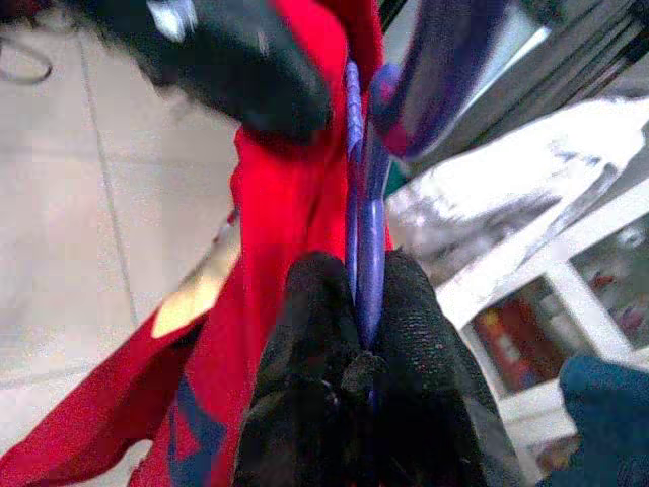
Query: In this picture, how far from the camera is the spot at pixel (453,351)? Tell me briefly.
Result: From the viewpoint of this photo, the spot at pixel (453,351) is 61 millimeters away.
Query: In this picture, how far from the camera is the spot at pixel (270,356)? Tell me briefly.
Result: From the viewpoint of this photo, the spot at pixel (270,356) is 63 millimeters away.
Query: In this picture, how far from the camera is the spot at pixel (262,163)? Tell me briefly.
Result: From the viewpoint of this photo, the spot at pixel (262,163) is 132 millimeters away.
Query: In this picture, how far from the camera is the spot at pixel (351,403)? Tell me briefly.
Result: From the viewpoint of this photo, the spot at pixel (351,403) is 58 millimeters away.
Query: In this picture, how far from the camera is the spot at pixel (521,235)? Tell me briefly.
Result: From the viewpoint of this photo, the spot at pixel (521,235) is 406 millimeters away.
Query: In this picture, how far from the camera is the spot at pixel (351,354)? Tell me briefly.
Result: From the viewpoint of this photo, the spot at pixel (351,354) is 63 millimeters away.
